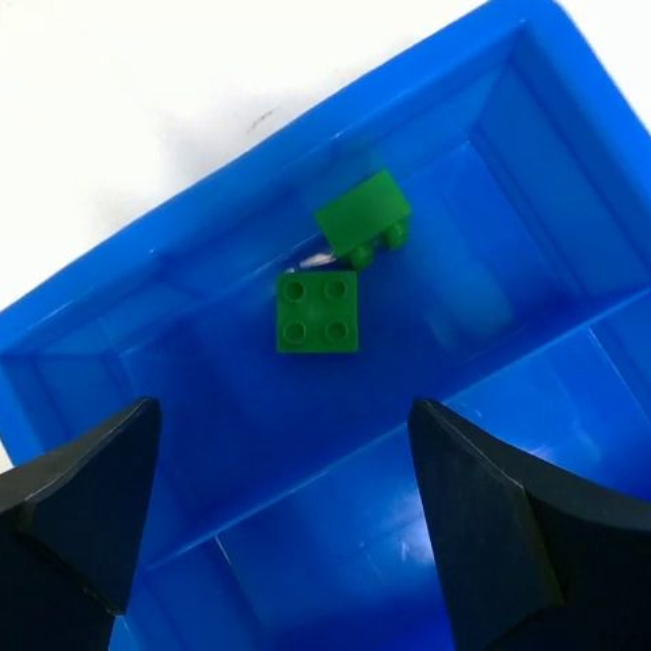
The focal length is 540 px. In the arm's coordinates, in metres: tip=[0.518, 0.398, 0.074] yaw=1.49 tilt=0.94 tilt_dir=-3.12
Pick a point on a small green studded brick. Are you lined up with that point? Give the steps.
Small green studded brick: pixel (318, 315)
Spot straight below the gripper: (309, 397)
Gap right in the image ≈ 0.005 m
Gap up in the image ≈ 0.033 m
Image right, in the arm's axes = (cos(yaw), sin(yaw)) = (cos(1.49), sin(1.49)) = (0.081, 0.997)
Image up, in the arm's axes = (-sin(yaw), cos(yaw)) = (-0.997, 0.081)
Move = gap right × image right + gap up × image up = 0.005 × (0.081, 0.997) + 0.033 × (-0.997, 0.081) = (-0.032, 0.008) m
New position = tip + move = (0.518, 0.398) + (-0.032, 0.008) = (0.486, 0.406) m
Length of the move = √((-0.032)² + 0.008²) = 0.033 m
Lined up (within 0.02 m)? 0.033 ≥ 0.02, so no
